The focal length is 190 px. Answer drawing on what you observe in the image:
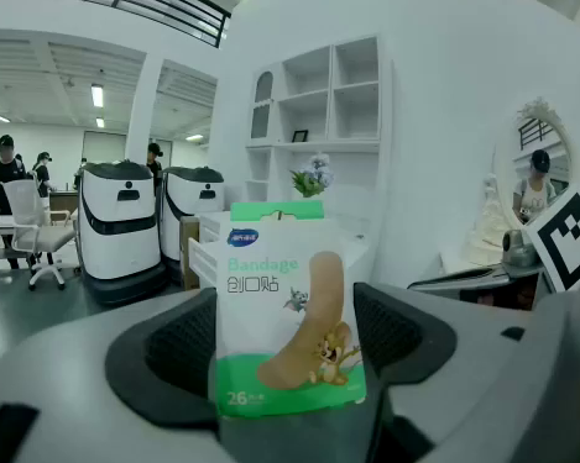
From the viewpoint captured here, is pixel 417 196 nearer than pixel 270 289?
No

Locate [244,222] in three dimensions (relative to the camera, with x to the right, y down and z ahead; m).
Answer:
(-0.024, -0.004, 0.095)

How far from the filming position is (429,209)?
0.905m

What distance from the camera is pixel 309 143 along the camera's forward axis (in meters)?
1.013

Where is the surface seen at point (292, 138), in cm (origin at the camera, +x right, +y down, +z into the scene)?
(2.4, -71.2, 132.0)

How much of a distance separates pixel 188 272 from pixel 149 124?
1682 mm

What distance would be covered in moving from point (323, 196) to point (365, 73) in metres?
0.896

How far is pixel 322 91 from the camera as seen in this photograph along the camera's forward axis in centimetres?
89.1

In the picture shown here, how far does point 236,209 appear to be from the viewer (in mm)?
104

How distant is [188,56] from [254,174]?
1.960m

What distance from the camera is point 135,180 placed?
1.089m

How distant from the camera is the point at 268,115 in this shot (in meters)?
1.152

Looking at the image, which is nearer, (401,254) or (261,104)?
(401,254)

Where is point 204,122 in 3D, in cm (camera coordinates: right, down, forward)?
(-205.7, -256.6, 371.9)

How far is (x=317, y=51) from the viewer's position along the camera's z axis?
0.849m

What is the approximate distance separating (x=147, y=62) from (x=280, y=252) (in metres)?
2.668

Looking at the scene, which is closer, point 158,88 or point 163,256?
point 163,256

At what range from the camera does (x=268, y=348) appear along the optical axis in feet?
0.259

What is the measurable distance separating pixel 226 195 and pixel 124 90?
2890mm

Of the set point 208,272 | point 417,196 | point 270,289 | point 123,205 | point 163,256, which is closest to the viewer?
point 270,289

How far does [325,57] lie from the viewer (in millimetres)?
894

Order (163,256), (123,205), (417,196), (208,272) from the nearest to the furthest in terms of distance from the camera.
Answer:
(208,272)
(417,196)
(123,205)
(163,256)
